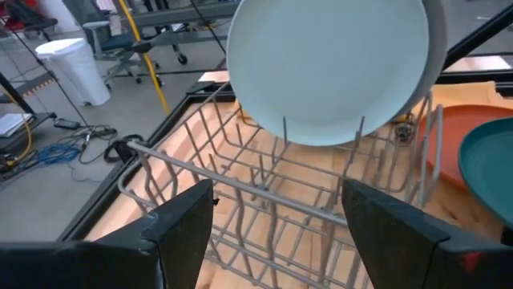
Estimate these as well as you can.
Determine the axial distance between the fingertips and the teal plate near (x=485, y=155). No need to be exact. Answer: approx. 20 centimetres
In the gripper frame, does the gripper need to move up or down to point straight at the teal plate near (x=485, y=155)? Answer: down
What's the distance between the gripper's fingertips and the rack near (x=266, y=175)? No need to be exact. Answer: approx. 31 centimetres
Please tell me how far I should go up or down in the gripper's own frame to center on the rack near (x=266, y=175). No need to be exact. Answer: 13 centimetres down
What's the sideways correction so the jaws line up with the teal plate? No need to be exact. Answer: 27 centimetres to the right
